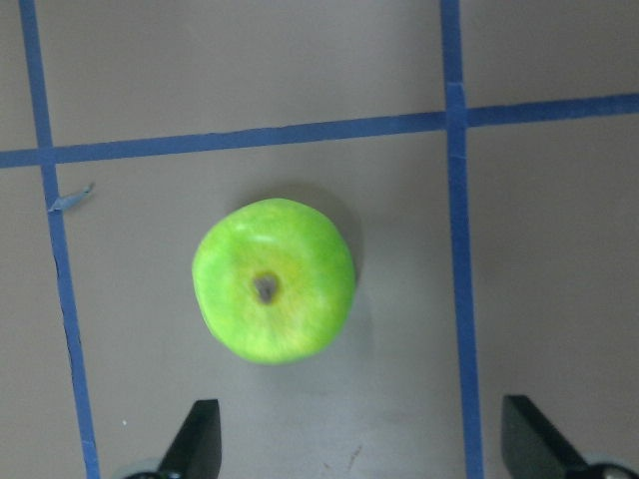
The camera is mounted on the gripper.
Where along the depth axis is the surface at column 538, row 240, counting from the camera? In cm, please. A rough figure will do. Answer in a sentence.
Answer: The depth of the surface at column 538, row 240 is 23 cm.
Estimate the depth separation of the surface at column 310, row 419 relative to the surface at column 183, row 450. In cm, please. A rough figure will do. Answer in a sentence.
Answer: How much farther the surface at column 310, row 419 is than the surface at column 183, row 450 from the camera: 14 cm.
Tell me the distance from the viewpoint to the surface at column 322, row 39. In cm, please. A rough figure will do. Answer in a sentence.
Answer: Seen from the camera, the surface at column 322, row 39 lies at a depth of 23 cm.
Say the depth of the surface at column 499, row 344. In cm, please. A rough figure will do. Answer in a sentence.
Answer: Seen from the camera, the surface at column 499, row 344 lies at a depth of 23 cm.
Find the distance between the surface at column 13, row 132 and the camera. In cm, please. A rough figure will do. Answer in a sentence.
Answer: In camera coordinates, the surface at column 13, row 132 has a depth of 26 cm.
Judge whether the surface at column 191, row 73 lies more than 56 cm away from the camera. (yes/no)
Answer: no
